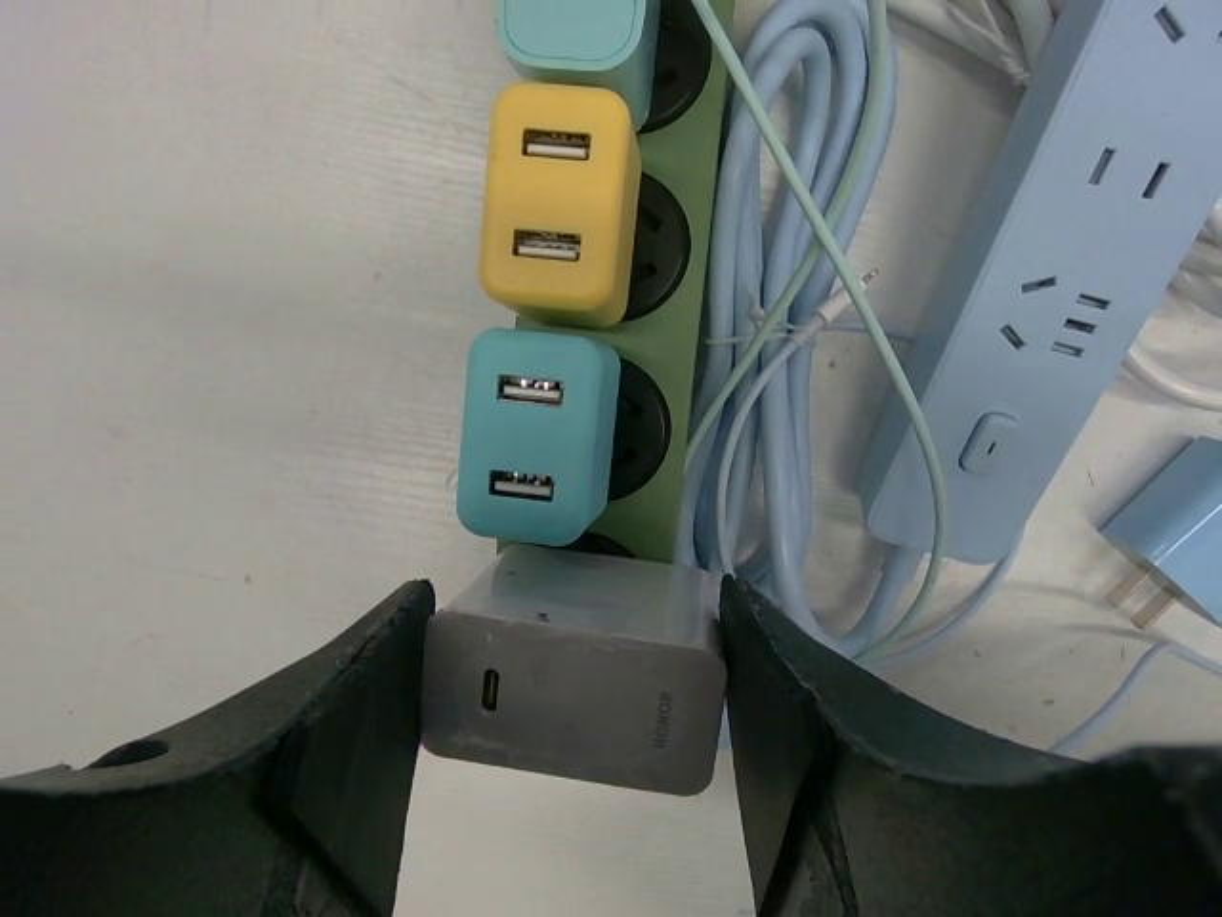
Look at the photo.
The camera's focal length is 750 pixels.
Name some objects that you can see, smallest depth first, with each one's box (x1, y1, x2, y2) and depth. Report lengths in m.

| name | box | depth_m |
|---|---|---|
| yellow usb charger | [481, 82, 642, 327] | 0.136 |
| teal usb charger | [456, 329, 621, 546] | 0.141 |
| light blue power strip | [861, 0, 1222, 564] | 0.165 |
| green power strip | [567, 0, 727, 562] | 0.177 |
| light blue cable | [676, 0, 895, 655] | 0.210 |
| white cable | [1125, 344, 1222, 413] | 0.212 |
| blue power plug | [1102, 437, 1222, 627] | 0.219 |
| light blue cable | [859, 546, 924, 651] | 0.233 |
| light blue cable | [863, 546, 1020, 665] | 0.247 |
| light blue cable | [1050, 642, 1222, 755] | 0.259 |

